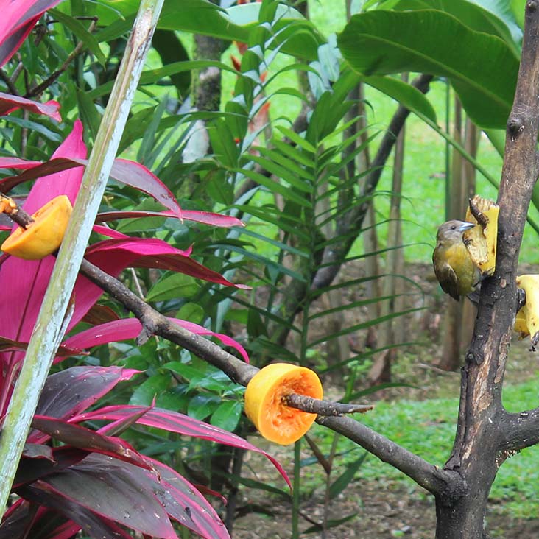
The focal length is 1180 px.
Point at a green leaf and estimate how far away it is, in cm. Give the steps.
Position in the image: (437, 57)
Edges: (347, 24), (515, 86)
Span in pixels = sqrt((515 - 347)^2 + (86 - 24)^2) = 179 px
Physical span ≈ 35.1 cm
Depth = focal length * physical span / span in pixels = 1180 * 35.1 / 179 = 231.4 cm
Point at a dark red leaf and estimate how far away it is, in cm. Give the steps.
Position in the image: (110, 494)
Edges: (18, 490), (168, 516)
Span in pixels = sqrt((168 - 18)^2 + (516 - 490)^2) = 152 px
Physical span ≈ 18.3 cm
Depth = focal length * physical span / span in pixels = 1180 * 18.3 / 152 = 142.1 cm
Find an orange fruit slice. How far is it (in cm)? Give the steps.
Position in the image: (275, 403)
Edges: (272, 440), (289, 364)
Span in pixels = sqrt((289 - 272)^2 + (440 - 364)^2) = 78 px
Physical span ≈ 7.9 cm
Depth = focal length * physical span / span in pixels = 1180 * 7.9 / 78 = 119.5 cm
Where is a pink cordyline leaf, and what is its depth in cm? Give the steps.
Position in the image: (177, 427)
Edges: (71, 418), (288, 476)
Span in pixels = sqrt((288 - 71)^2 + (476 - 418)^2) = 225 px
Physical span ≈ 28.7 cm
Depth = focal length * physical span / span in pixels = 1180 * 28.7 / 225 = 150.5 cm
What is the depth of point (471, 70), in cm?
239.6
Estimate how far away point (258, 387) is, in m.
1.19
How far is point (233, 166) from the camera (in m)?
2.52
